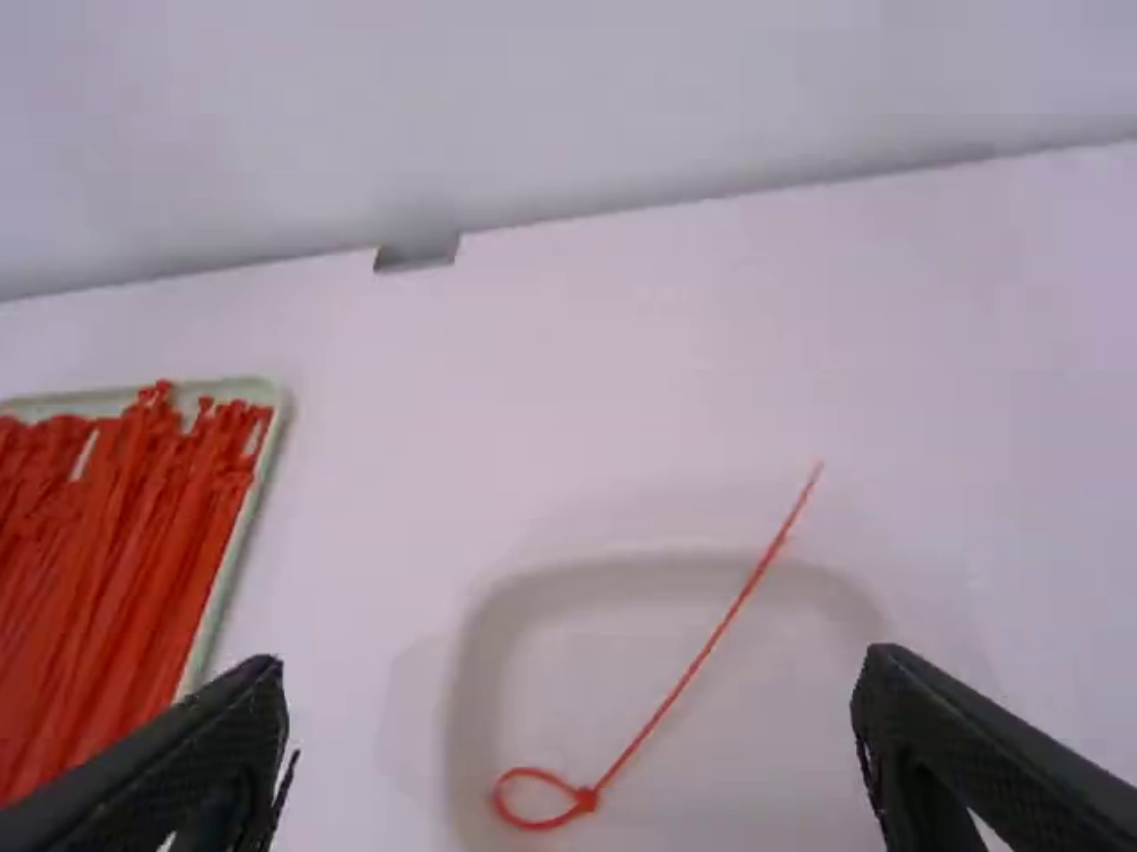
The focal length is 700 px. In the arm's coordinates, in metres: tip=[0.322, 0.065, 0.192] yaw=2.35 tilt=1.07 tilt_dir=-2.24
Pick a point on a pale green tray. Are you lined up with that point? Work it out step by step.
Pale green tray: at (262, 398)
Spot straight below the gripper: (694, 835)
Offset right in the image ≈ -0.260 m
Offset up in the image ≈ 0.257 m
Image right, in the arm's axes = (cos(yaw), sin(yaw)) = (cos(2.35), sin(2.35)) = (-0.703, 0.711)
Image up, in the arm's axes = (-sin(yaw), cos(yaw)) = (-0.711, -0.703)
Move = offset right × image right + offset up × image up = -0.260 × (-0.703, 0.711) + 0.257 × (-0.711, -0.703) = (0.000, -0.366) m
Target = tip + move = (0.322, 0.065) + (0.000, -0.366) = (0.322, -0.301) m
Length of the move = √(0.000² + (-0.366)²) = 0.366 m
Lined up (within 0.02 m)? 0.366 ≥ 0.02, so no
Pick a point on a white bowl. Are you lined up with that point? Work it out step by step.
White bowl: at (532, 620)
Spot straight below the gripper: (694, 835)
Offset right in the image ≈ -0.068 m
Offset up in the image ≈ 0.092 m
Image right, in the arm's axes = (cos(yaw), sin(yaw)) = (cos(2.35), sin(2.35)) = (-0.703, 0.711)
Image up, in the arm's axes = (-sin(yaw), cos(yaw)) = (-0.711, -0.703)
Move = offset right × image right + offset up × image up = -0.068 × (-0.703, 0.711) + 0.092 × (-0.711, -0.703) = (-0.018, -0.113) m
Target = tip + move = (0.322, 0.065) + (-0.018, -0.113) = (0.304, -0.048) m
Length of the move = √((-0.018)² + (-0.113)²) = 0.114 m
Lined up (within 0.02 m)? 0.114 ≥ 0.02, so no
